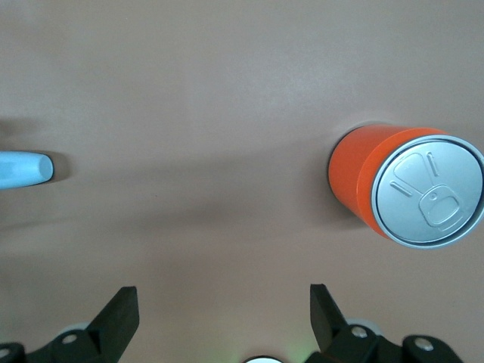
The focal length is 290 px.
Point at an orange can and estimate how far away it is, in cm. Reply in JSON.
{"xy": [411, 181], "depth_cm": 40.2}
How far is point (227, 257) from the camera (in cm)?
64.5
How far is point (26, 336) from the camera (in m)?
0.704
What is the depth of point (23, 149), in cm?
59.7
